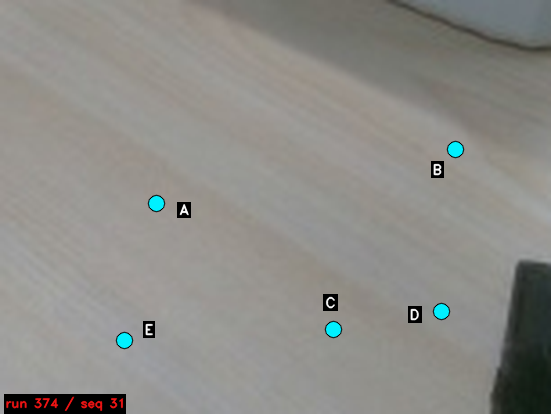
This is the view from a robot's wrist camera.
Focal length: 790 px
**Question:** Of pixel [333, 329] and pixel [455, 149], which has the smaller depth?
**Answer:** pixel [333, 329]

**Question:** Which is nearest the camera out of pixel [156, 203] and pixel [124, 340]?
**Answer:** pixel [124, 340]

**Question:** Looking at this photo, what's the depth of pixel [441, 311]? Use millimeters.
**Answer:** 184 millimeters

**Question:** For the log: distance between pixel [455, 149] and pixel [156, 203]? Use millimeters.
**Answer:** 80 millimeters

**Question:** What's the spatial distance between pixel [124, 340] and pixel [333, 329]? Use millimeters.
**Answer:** 48 millimeters

